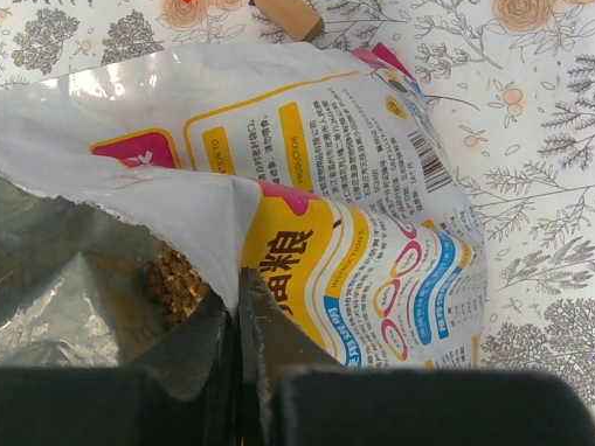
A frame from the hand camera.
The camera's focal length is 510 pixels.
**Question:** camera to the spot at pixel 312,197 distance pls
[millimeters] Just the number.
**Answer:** 183

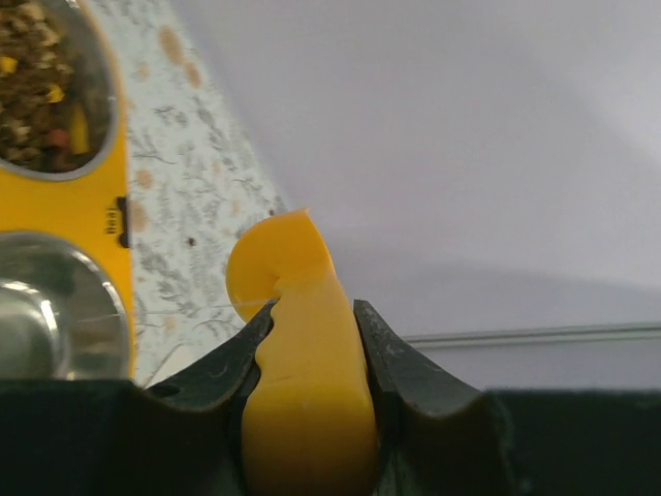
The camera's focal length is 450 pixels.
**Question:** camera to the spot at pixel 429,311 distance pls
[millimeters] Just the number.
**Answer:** 1018

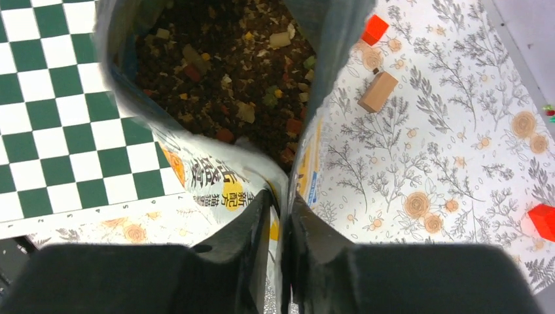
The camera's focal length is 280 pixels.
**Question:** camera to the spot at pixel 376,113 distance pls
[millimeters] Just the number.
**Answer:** 401

